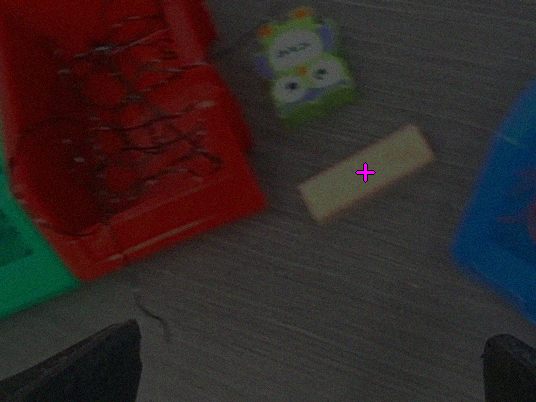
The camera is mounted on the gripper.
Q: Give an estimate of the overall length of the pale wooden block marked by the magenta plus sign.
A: Approx. 78 mm.
